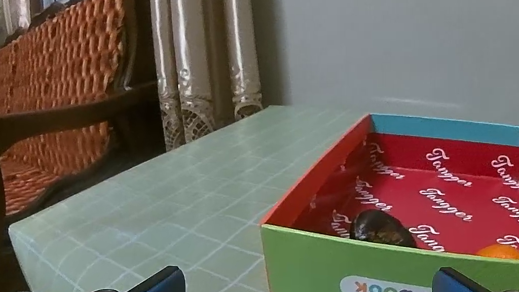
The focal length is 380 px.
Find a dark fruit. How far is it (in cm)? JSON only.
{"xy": [381, 228], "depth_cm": 23.0}
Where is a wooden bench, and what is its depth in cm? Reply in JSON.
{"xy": [31, 132], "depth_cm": 52.9}
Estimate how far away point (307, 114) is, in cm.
64.0
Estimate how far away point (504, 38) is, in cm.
52.8
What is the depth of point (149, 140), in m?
0.790
